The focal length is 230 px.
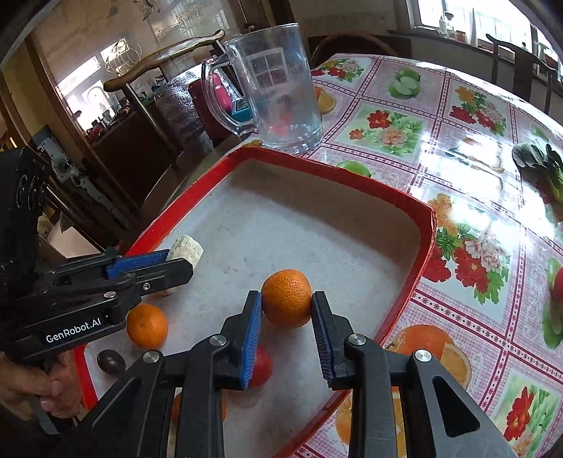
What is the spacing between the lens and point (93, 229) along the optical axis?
0.759 metres

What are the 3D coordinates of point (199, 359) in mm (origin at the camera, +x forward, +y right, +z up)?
(65, -29, -45)

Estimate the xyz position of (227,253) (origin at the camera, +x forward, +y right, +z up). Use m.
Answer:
(0.186, -0.046, -0.020)

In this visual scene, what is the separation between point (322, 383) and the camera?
0.354 feet

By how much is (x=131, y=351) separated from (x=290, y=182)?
0.217m

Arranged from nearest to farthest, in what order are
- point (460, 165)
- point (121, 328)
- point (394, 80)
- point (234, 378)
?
point (234, 378) < point (121, 328) < point (460, 165) < point (394, 80)

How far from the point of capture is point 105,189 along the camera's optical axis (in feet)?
2.830

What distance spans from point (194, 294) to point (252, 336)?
0.102 meters

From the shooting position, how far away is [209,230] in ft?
0.682

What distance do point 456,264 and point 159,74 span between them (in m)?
1.410

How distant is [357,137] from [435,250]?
0.170m

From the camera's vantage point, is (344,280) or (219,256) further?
(219,256)

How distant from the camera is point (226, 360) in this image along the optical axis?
7.0 centimetres

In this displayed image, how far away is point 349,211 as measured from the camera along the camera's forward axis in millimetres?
172

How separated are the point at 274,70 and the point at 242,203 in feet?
0.463

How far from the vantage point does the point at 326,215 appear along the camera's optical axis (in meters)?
0.180

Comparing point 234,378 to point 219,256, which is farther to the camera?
point 219,256

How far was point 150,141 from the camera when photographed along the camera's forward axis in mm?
877

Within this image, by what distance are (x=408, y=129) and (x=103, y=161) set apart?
116.7 centimetres

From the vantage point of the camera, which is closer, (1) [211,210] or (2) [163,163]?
(1) [211,210]

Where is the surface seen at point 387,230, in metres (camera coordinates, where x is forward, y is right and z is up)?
(0.153, 0.079, -0.001)

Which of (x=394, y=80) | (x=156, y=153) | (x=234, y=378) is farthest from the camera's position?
(x=156, y=153)

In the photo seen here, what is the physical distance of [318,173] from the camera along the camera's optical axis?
189mm
